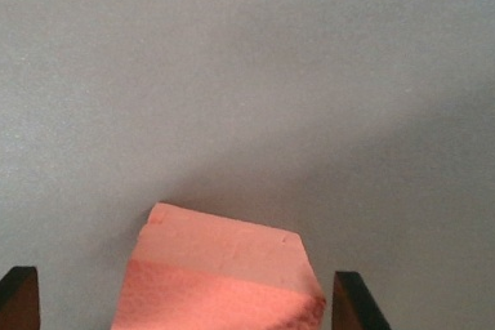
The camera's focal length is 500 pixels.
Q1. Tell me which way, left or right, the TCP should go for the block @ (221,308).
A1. Right.

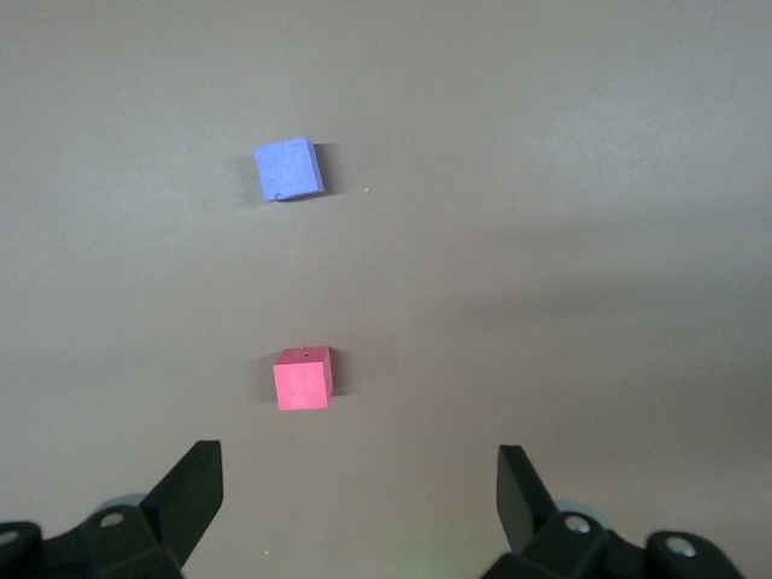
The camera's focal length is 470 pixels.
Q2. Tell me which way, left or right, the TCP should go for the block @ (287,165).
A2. Left.

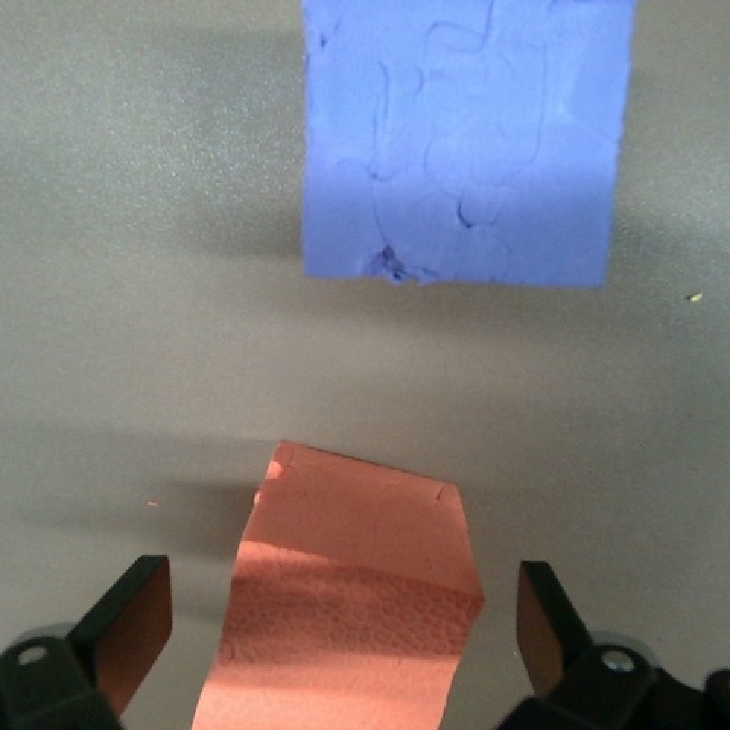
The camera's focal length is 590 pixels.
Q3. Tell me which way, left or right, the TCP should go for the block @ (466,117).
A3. Right.

